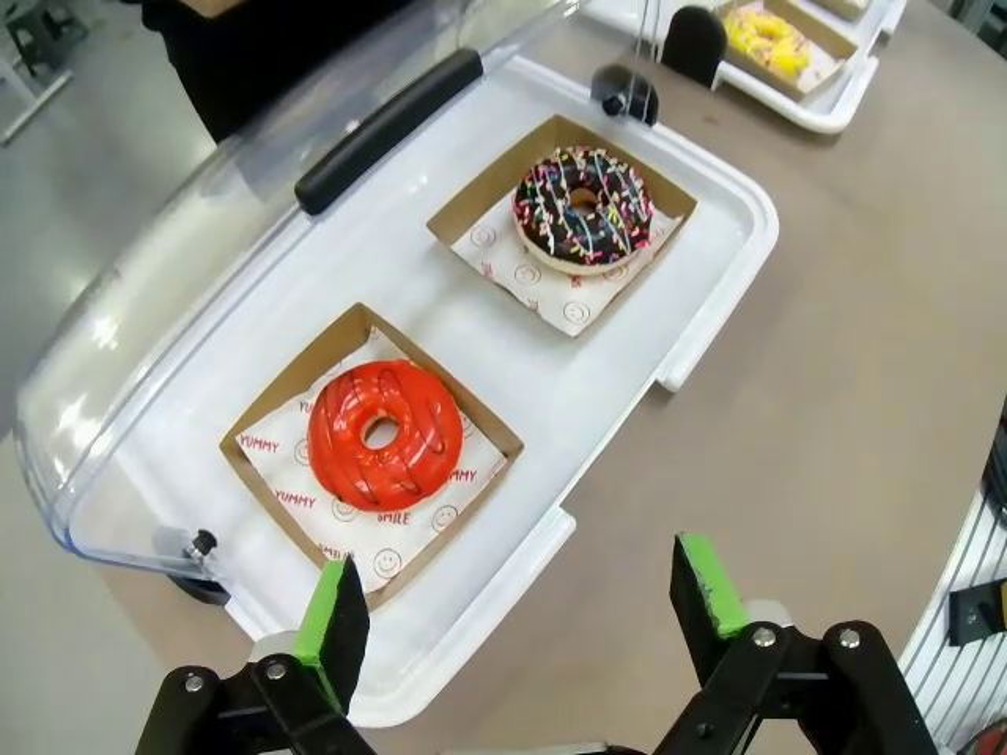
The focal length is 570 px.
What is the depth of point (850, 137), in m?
0.434
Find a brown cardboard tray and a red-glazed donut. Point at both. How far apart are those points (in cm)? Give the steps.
Brown cardboard tray: at (343, 337), depth: about 35.7 cm
Red-glazed donut: at (389, 478), depth: about 31.1 cm
Offset across the image: about 9.2 cm
Depth offset = 35.7 - 31.1 = 4.6 cm
Straight-line distance = sqrt(offset across the image^2 + depth offset^2) = sqrt(9.2^2 + 4.6^2) = 10.3 cm
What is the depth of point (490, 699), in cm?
30.5
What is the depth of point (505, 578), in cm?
30.7
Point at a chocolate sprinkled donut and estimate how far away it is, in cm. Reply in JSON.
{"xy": [586, 243], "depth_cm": 35.5}
